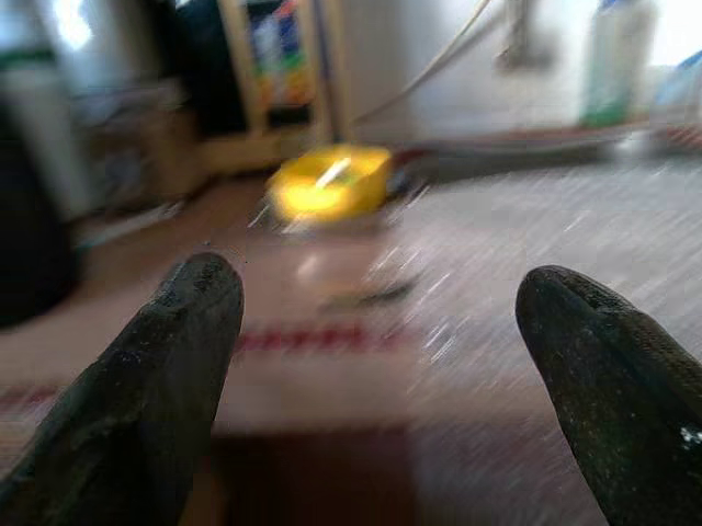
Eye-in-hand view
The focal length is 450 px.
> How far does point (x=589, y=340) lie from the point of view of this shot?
2.9 inches.
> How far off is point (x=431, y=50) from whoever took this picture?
28.1 inches.
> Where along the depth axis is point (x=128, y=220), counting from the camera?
20.7 inches.
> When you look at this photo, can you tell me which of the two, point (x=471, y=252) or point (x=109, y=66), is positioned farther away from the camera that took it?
Point (x=109, y=66).
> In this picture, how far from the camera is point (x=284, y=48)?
22.3 inches.
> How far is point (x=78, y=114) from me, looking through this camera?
20.0 inches.
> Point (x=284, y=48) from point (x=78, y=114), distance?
10.2 inches.
